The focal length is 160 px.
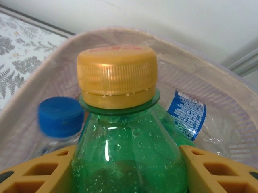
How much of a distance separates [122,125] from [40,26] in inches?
21.28

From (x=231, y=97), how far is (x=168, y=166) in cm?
16.6

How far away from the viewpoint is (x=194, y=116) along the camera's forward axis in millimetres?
175

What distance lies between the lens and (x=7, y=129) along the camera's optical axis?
0.11 meters

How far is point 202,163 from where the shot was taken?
0.07 meters

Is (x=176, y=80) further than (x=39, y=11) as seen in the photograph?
No

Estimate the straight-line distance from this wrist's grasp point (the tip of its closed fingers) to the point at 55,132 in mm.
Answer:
58

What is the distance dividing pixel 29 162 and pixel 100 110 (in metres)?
0.04

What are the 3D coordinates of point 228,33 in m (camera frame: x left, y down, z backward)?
(-0.250, -0.159, -0.397)

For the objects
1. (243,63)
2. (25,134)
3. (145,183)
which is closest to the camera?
(145,183)

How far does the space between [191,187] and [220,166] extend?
0.055 feet

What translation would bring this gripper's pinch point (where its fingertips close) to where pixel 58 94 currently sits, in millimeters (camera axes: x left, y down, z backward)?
(67, -36, -54)

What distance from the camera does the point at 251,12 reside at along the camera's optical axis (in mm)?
341

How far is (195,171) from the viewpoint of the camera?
0.07m

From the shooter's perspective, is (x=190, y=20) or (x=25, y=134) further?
(x=190, y=20)

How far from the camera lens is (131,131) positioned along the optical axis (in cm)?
7.1

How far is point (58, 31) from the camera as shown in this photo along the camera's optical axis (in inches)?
19.42

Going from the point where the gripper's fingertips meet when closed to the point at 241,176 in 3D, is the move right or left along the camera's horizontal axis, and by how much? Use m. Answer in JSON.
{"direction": "right", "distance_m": 0.042}

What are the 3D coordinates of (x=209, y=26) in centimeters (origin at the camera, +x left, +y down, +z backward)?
(-19.9, -17.4, -39.4)

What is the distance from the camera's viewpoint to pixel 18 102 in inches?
4.26

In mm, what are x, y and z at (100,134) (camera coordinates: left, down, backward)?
(13, 17, -72)

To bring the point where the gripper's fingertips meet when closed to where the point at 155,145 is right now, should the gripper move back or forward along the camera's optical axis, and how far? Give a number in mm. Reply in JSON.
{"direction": "back", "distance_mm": 22}

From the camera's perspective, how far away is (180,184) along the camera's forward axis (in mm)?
72

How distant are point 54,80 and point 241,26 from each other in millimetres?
434

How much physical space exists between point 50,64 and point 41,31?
427 mm

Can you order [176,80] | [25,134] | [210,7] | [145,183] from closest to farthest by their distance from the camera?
[145,183], [25,134], [176,80], [210,7]

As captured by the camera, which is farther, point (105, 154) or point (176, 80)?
point (176, 80)
